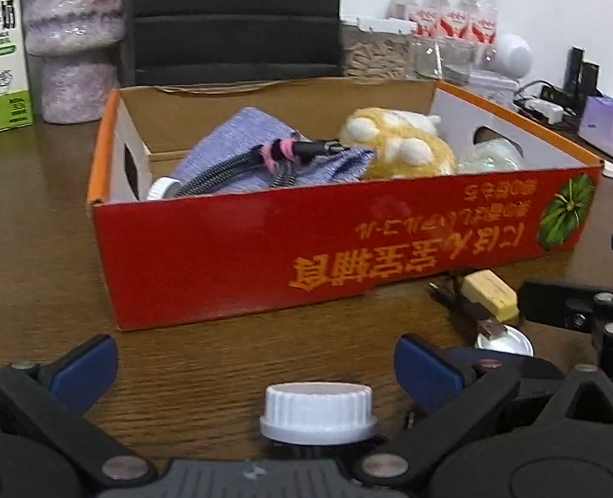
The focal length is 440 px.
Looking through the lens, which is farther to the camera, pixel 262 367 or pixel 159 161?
pixel 159 161

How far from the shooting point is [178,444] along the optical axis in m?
0.157

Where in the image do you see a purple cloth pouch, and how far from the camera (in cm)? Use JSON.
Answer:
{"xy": [243, 132], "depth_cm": 30.9}

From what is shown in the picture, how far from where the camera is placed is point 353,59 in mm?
550

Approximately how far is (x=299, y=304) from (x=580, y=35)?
91.1 centimetres

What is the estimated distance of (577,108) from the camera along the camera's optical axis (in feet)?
2.438

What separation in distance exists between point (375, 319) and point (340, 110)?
0.261m

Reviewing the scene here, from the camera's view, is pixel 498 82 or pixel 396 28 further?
pixel 498 82

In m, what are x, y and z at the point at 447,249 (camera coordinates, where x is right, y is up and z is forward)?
(0.080, 0.000, 0.244)

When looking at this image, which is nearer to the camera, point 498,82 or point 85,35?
point 85,35

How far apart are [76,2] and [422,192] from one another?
452 millimetres

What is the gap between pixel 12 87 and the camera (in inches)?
17.92

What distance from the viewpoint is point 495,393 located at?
8.5cm

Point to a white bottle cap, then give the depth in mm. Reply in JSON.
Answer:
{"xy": [318, 412], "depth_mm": 136}

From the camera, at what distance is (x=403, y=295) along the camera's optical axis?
0.246 meters

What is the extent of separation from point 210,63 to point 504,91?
1.426ft

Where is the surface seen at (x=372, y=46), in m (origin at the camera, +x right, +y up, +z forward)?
(0.094, 0.267, 0.544)

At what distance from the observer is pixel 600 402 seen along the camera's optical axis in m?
0.078

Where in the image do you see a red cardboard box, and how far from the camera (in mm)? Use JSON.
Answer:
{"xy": [320, 247], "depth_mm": 211}

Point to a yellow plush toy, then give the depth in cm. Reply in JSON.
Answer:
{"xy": [403, 146], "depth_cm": 31.7}

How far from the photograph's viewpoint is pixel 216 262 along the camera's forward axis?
0.196 metres
